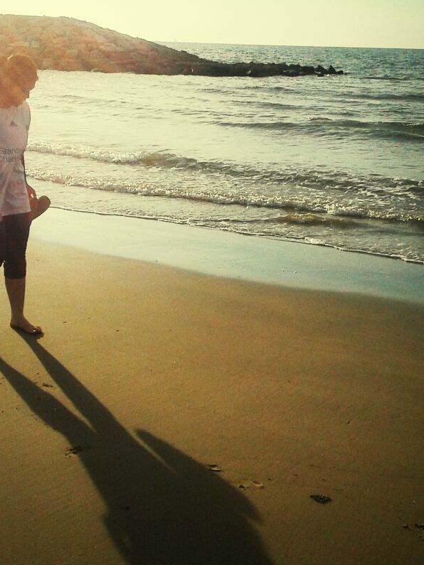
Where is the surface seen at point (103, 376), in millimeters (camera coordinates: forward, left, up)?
(4228, 626, -542)

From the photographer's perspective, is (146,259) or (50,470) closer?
(50,470)

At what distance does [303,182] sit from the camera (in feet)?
38.5

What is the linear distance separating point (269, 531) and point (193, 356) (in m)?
1.84

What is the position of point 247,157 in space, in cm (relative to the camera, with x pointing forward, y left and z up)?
(1407, -67, 238)

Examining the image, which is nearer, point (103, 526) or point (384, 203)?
point (103, 526)

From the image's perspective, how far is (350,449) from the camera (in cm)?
351

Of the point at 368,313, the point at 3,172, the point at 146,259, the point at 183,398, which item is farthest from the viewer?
the point at 146,259

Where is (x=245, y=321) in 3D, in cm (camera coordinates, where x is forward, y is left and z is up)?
(534, -24, -28)

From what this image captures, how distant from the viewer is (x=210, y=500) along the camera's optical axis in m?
3.04

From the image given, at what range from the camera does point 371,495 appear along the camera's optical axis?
10.2 feet

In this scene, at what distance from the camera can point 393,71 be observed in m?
61.2

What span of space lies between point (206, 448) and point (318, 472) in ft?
1.76

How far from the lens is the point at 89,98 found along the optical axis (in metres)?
27.1

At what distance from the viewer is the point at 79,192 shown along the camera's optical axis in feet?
35.3

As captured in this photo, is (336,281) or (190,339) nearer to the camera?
(190,339)

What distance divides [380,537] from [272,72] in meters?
56.7

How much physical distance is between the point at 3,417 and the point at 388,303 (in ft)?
11.3

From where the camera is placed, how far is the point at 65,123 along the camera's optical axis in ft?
62.8

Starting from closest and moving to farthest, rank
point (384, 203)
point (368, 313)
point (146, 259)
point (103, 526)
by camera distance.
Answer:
point (103, 526) → point (368, 313) → point (146, 259) → point (384, 203)

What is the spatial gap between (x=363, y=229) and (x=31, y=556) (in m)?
6.97

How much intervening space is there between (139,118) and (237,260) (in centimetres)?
1443

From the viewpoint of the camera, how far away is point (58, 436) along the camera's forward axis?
138 inches
